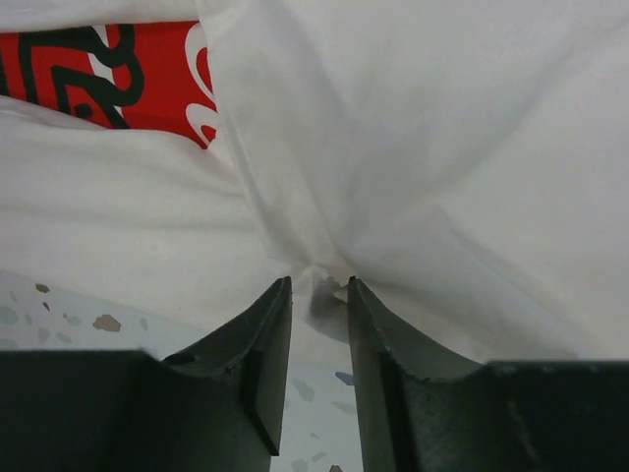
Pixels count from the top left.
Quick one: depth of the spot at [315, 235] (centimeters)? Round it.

16 cm

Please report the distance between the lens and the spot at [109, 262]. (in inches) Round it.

8 in

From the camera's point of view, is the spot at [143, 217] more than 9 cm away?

yes

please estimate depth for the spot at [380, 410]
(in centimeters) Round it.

7 cm

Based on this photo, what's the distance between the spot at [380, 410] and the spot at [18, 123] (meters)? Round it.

0.20 m

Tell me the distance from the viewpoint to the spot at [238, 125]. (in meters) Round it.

0.15 m

